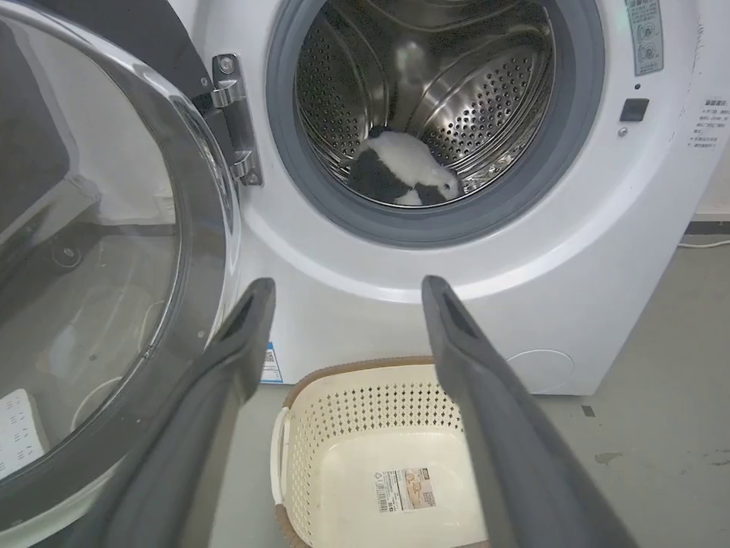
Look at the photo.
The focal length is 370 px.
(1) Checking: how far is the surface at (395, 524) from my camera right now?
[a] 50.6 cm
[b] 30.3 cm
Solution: [a]
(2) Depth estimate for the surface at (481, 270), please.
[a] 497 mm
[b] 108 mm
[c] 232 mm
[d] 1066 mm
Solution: [a]
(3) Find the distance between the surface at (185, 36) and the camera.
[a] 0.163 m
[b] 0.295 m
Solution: [b]
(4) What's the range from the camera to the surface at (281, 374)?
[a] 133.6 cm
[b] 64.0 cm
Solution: [b]
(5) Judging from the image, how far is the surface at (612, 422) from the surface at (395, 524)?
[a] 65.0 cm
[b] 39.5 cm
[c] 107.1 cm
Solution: [b]
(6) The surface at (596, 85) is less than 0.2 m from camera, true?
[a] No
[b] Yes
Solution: [a]
